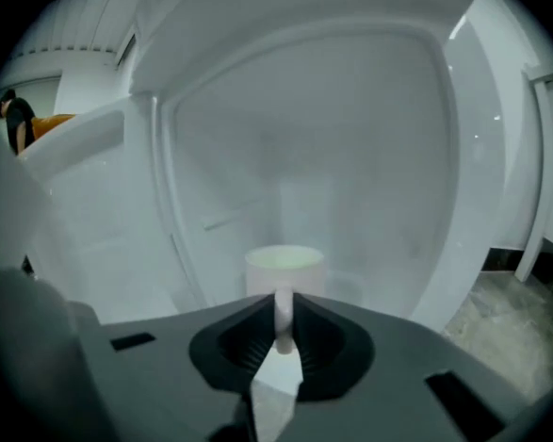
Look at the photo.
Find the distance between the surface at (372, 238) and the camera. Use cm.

Seen from the camera, the surface at (372, 238) lies at a depth of 20.1 cm.

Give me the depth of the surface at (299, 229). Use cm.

The camera sees the surface at (299, 229) at a depth of 26.1 cm.

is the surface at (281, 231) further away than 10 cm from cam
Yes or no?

Yes

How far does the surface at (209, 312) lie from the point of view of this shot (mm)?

Relative to the camera, the surface at (209, 312) sits at a depth of 70 mm.

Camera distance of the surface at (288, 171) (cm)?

The range from the camera to the surface at (288, 171) is 23.9 cm.

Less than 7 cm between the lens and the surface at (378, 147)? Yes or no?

No

